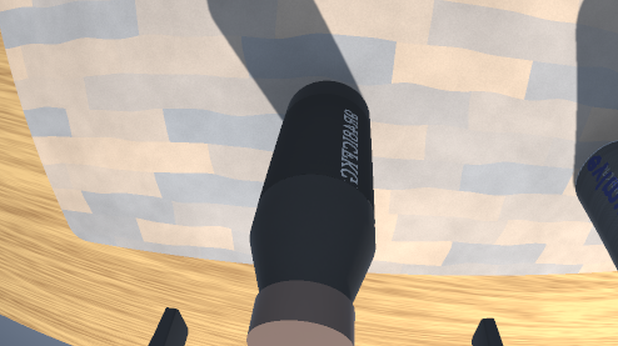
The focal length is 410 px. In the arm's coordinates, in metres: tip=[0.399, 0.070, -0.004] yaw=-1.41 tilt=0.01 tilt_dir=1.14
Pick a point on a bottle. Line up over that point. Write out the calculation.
Bottle: pixel (314, 231)
Spot straight below the gripper: (329, 311)
Offset right in the image ≈ -0.004 m
Offset up in the image ≈ 0.017 m
Image right, in the arm's axes = (cos(yaw), sin(yaw)) = (cos(-1.41), sin(-1.41)) = (0.160, -0.987)
Image up, in the arm's axes = (-sin(yaw), cos(yaw)) = (0.987, 0.160)
Move = offset right × image right + offset up × image up = -0.004 × (0.160, -0.987) + 0.017 × (0.987, 0.160) = (0.016, 0.007) m
Goal = tip + move = (0.399, 0.070) + (0.016, 0.007) = (0.415, 0.077) m
Distance to move = √(0.016² + 0.007²) = 0.017 m
Lined up already (within 0.02 m)? 0.017 < 0.02, so yes
